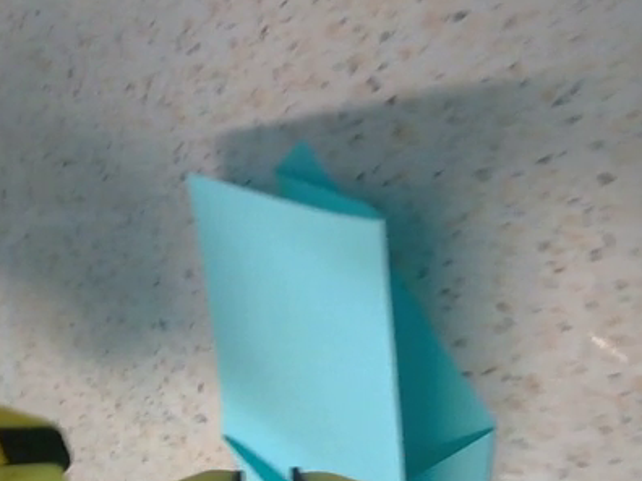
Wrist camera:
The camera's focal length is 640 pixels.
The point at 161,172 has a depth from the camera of 23.5 cm.
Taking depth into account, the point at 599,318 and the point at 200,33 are 15.3 cm apart.
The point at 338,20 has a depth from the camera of 18.3 cm.
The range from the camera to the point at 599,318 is 14.7 cm.
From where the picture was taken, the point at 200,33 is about 21.7 cm away.
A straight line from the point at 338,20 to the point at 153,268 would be 11.7 cm long.
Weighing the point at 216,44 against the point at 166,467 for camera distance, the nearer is the point at 216,44.
